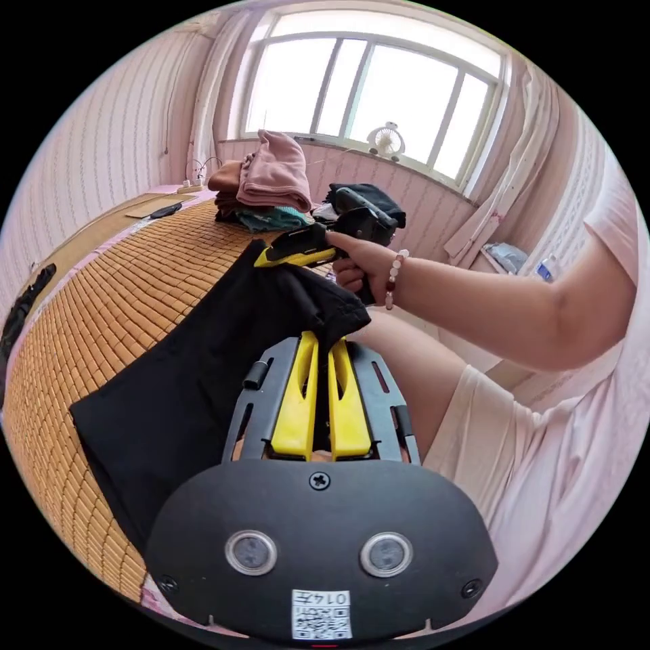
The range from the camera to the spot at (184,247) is 52.4 cm.
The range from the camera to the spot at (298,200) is 61.4 cm.
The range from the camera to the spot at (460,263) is 136.0 cm.
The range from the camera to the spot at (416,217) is 144.1 cm.
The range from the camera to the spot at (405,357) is 30.6 cm.
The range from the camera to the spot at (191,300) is 38.6 cm.
